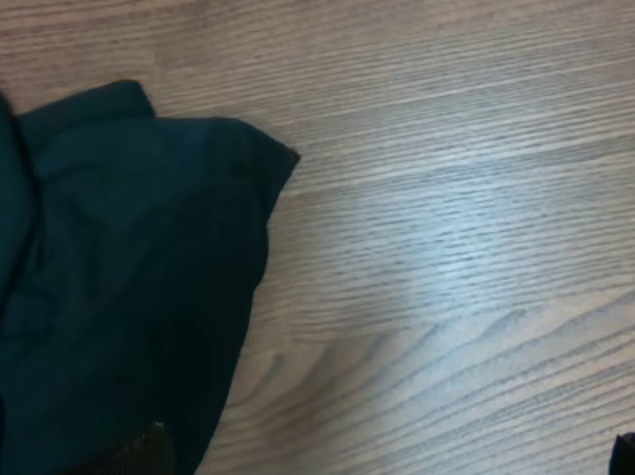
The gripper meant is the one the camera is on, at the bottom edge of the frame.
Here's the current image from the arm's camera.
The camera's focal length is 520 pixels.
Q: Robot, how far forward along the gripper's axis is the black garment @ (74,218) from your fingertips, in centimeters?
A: 19.4 cm
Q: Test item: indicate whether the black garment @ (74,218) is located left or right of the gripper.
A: left
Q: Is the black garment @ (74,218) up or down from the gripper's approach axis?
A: down
